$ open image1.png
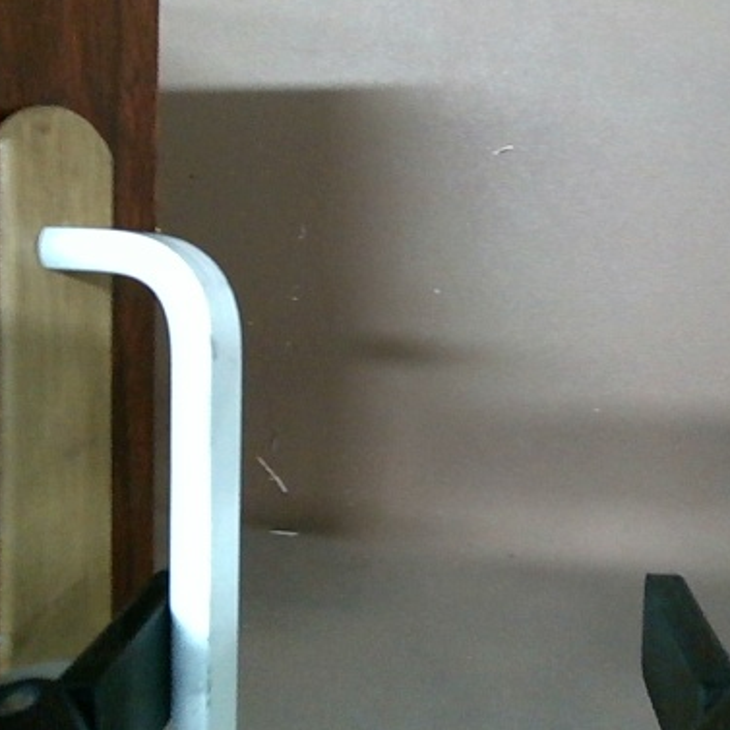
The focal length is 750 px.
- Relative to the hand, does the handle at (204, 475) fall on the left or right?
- Left.
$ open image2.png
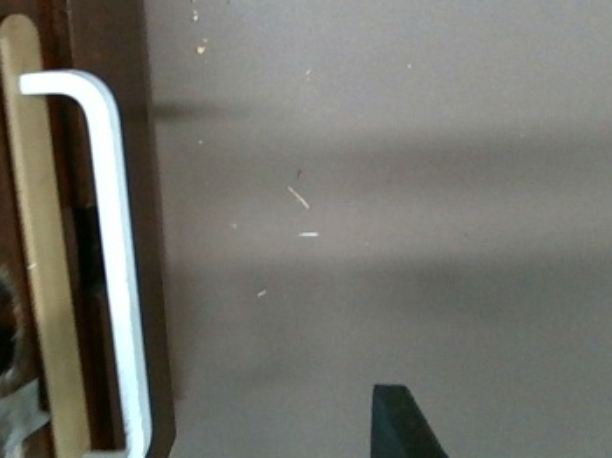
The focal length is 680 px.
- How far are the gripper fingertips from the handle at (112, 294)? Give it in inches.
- Approximately 3.4 inches.
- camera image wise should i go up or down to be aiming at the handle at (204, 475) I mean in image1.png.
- Up.
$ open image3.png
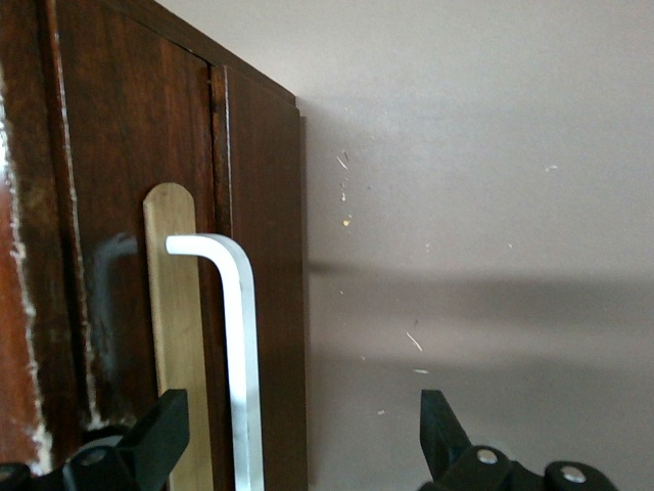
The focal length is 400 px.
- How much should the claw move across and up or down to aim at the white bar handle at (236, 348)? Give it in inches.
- Left: 1.0 inches and up: 1.0 inches.
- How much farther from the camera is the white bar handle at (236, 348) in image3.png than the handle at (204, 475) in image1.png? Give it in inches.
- 1.0 inches.
